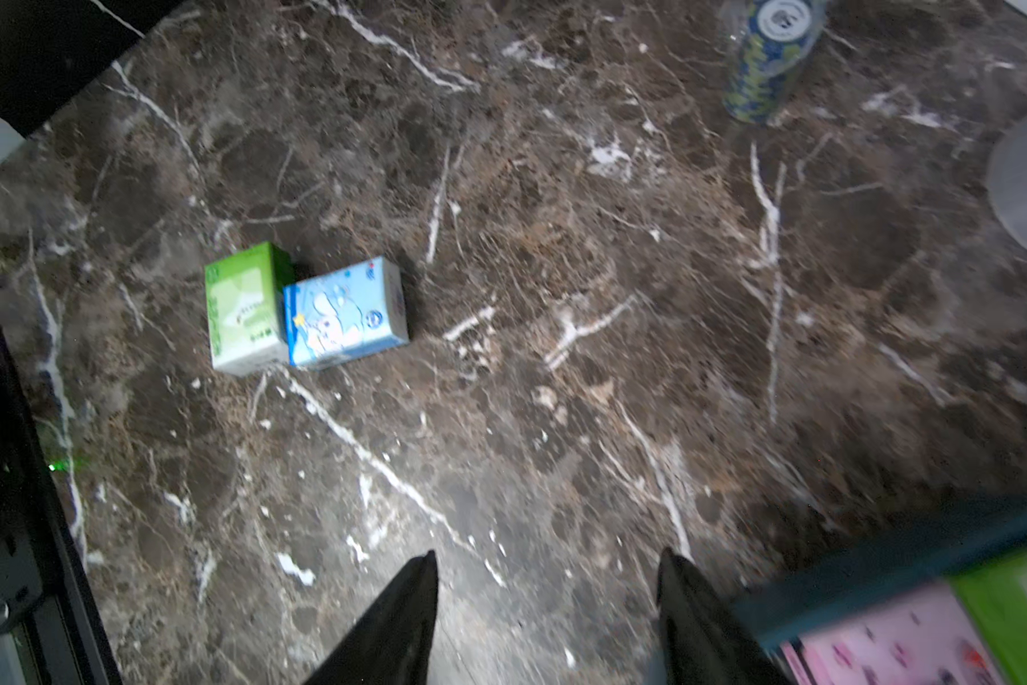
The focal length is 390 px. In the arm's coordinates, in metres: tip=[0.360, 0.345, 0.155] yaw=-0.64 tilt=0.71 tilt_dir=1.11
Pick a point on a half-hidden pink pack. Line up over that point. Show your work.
Half-hidden pink pack: at (910, 640)
Where the gripper would land: (578, 500)
Error right in the picture: about 0.129 m
Error up in the picture: about -0.037 m
Picture right, in the arm's axes = (cos(yaw), sin(yaw)) = (cos(-0.64), sin(-0.64)) = (0.802, -0.597)
Picture up, in the arm's axes = (-sin(yaw), cos(yaw)) = (0.597, 0.802)
Move = error right * picture right + error up * picture up = 0.129 * (0.802, -0.597) + (-0.037) * (0.597, 0.802) = (0.081, -0.107) m
Goal = tip + move = (0.360, 0.345) + (0.081, -0.107) = (0.441, 0.238) m
Distance to move = sqrt(0.081^2 + (-0.107)^2) = 0.134 m
Already lined up (within 0.02 m)? 0.134 >= 0.02, so no
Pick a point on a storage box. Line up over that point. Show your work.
Storage box: at (344, 307)
Where the gripper would land: (578, 500)
Error right in the picture: about -0.146 m
Error up in the picture: about 0.107 m
Picture right, in the arm's axes = (cos(yaw), sin(yaw)) = (cos(-0.64), sin(-0.64)) = (0.802, -0.597)
Picture up, in the arm's axes = (-sin(yaw), cos(yaw)) = (0.597, 0.802)
Move = error right * picture right + error up * picture up = -0.146 * (0.802, -0.597) + 0.107 * (0.597, 0.802) = (-0.053, 0.173) m
Goal = tip + move = (0.360, 0.345) + (-0.053, 0.173) = (0.307, 0.518) m
Distance to move = sqrt((-0.053)^2 + 0.173^2) = 0.181 m
Already lined up (within 0.02 m)? 0.181 >= 0.02, so no
